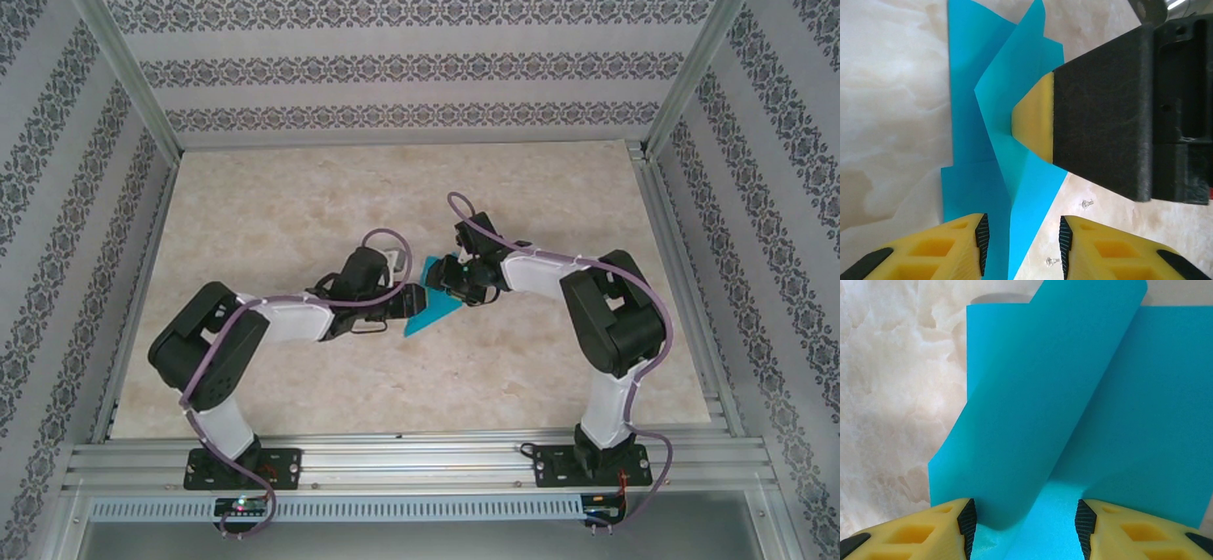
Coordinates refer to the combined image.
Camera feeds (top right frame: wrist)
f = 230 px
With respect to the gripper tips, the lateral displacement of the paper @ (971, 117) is 1.2 inches left.
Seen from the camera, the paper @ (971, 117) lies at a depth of 5.2 inches.
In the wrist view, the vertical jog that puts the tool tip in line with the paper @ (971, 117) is 1.1 inches up.
